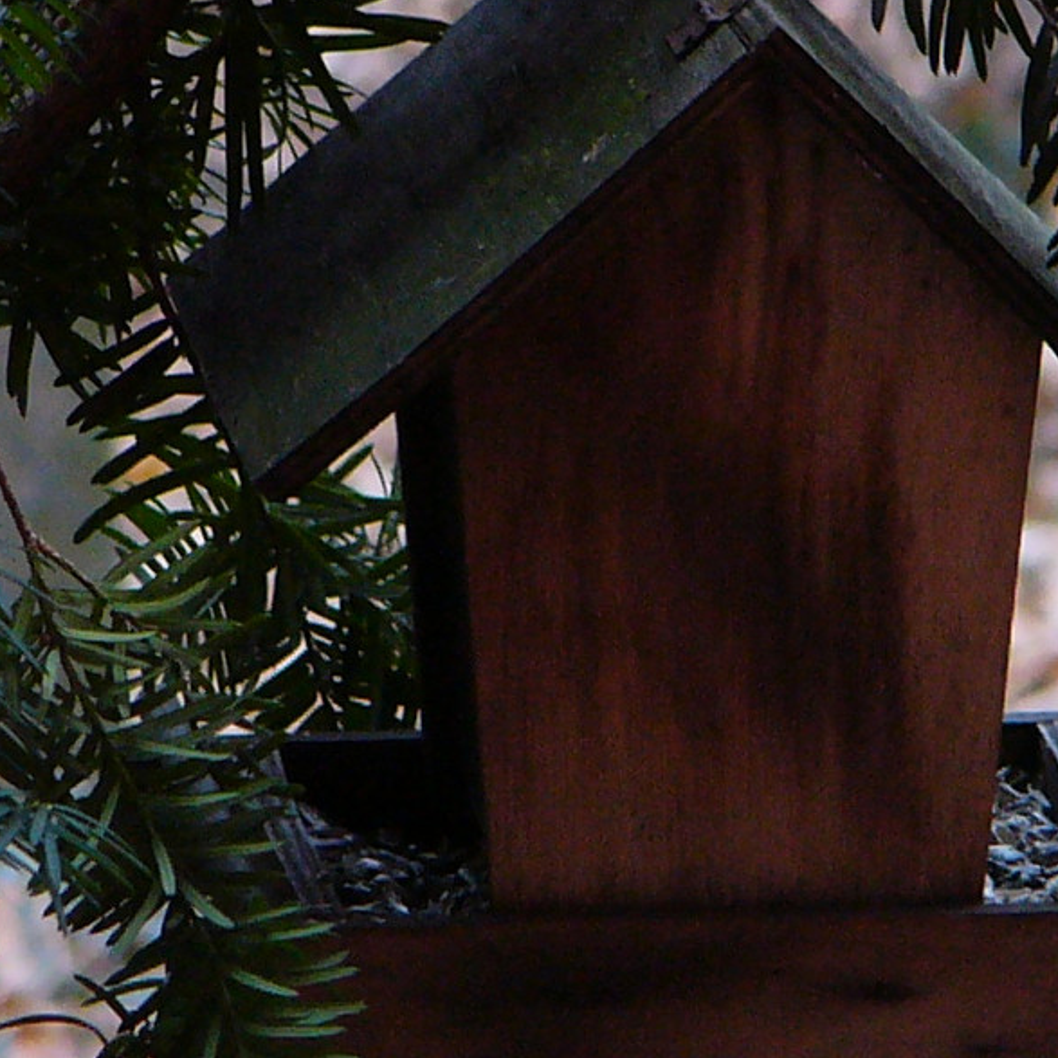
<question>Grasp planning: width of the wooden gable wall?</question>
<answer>The wooden gable wall measures 5.1 inches across.</answer>
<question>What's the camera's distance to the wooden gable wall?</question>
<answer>The scene depth at the wooden gable wall is 32.6 inches.</answer>
